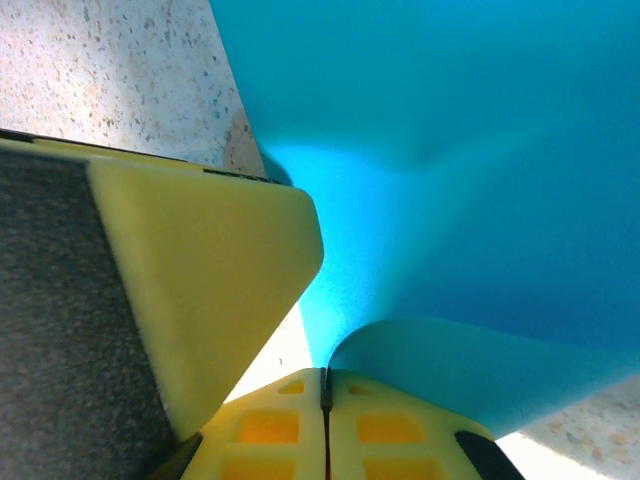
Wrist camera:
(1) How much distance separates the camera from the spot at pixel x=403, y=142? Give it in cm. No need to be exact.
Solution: 8 centimetres
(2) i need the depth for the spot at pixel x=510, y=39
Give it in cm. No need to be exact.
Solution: 6 centimetres
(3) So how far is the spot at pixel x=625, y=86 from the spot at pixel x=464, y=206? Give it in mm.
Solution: 30 millimetres
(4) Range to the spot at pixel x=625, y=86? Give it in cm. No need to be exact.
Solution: 5 centimetres
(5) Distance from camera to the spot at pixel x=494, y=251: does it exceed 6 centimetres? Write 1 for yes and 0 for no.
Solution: 1
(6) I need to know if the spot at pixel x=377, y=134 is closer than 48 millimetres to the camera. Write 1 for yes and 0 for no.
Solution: 0
